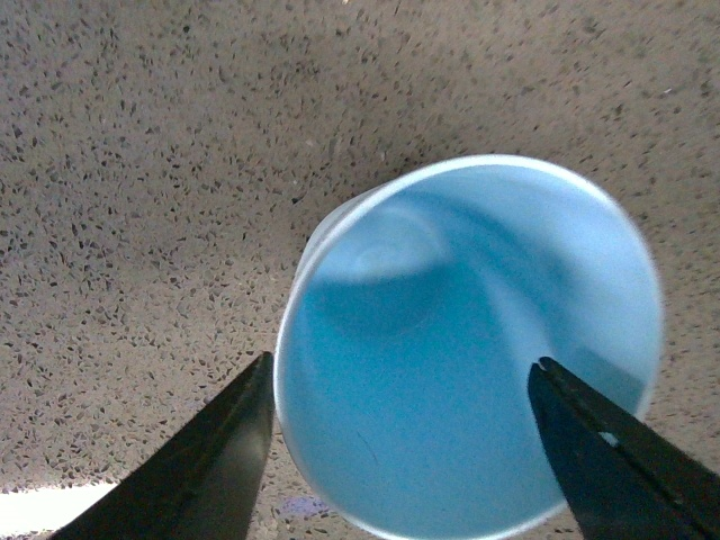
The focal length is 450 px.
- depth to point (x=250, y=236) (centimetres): 16.4
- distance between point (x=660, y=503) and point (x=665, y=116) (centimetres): 16.1
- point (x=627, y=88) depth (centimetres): 16.9
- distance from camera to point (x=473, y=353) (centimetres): 14.0
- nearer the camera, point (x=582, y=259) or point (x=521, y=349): point (x=582, y=259)
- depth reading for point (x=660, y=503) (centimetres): 6.4
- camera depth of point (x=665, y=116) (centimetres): 17.1
